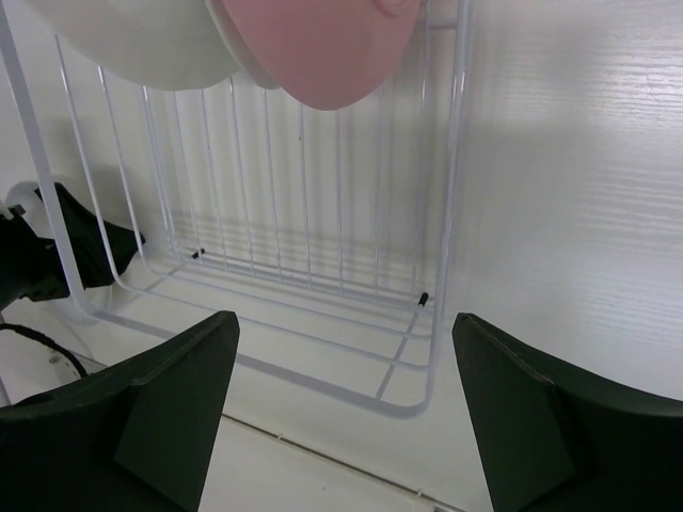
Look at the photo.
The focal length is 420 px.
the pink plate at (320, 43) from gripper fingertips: 102 mm.
